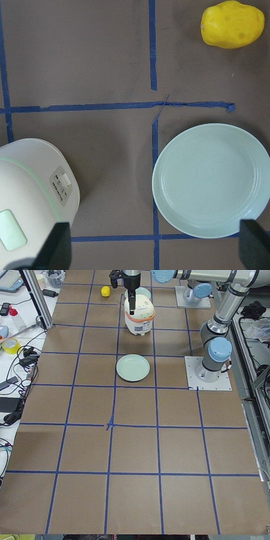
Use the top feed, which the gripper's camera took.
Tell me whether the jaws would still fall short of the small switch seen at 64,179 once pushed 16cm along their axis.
yes
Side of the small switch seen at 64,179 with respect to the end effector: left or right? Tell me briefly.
Left, no doubt.
